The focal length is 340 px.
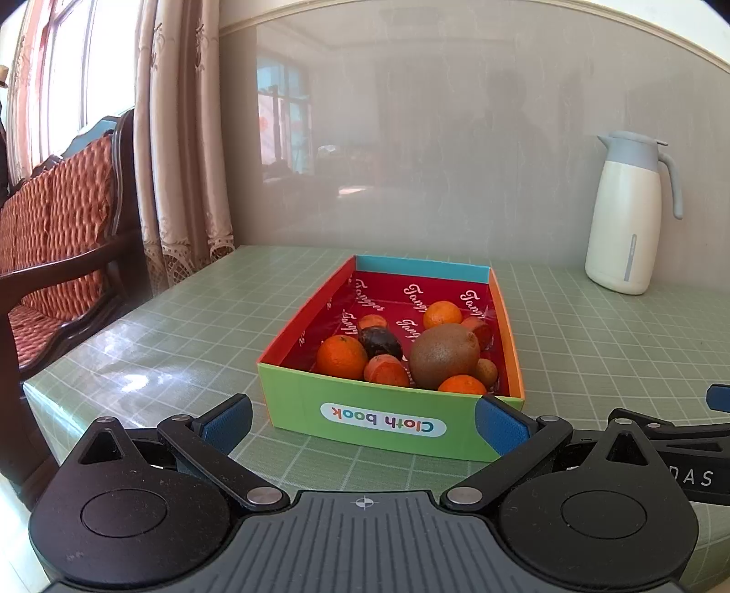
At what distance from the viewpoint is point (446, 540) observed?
0.156ft

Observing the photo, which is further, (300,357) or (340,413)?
(300,357)

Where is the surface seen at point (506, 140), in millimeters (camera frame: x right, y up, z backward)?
(254, 312, -515)

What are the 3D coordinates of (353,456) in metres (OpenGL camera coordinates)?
(-0.007, -0.093, -0.210)

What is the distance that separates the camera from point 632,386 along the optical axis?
9.90 inches

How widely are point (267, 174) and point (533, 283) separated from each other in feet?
1.851

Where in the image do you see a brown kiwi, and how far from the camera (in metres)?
[443, 360], 0.242 metres

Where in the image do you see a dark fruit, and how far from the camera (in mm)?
(379, 342), 276 mm

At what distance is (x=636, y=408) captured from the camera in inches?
8.87

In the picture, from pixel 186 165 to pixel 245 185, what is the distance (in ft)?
0.475

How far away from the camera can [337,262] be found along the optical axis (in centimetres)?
56.9

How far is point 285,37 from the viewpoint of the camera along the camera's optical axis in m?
0.527

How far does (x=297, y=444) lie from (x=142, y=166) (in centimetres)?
66.7

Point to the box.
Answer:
(383, 421)

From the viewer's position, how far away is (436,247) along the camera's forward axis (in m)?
0.634

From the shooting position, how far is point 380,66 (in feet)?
1.694

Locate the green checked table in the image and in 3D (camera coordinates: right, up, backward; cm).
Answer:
[182,328], at (-21.9, -1.7, -37.0)

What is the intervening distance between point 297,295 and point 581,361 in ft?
1.170

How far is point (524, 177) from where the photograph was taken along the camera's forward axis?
533 mm

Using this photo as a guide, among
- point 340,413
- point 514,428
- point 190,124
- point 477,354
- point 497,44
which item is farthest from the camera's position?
point 190,124

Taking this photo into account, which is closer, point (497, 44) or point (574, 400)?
point (574, 400)
